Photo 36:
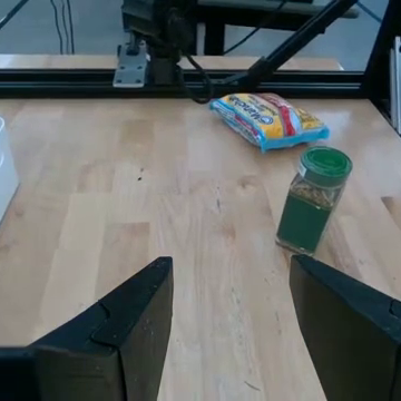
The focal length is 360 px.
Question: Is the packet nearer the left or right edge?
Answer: right

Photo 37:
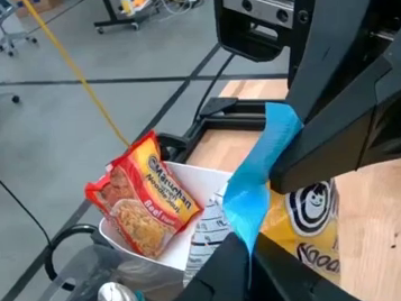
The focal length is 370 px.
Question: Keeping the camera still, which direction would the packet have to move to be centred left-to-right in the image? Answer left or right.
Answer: right

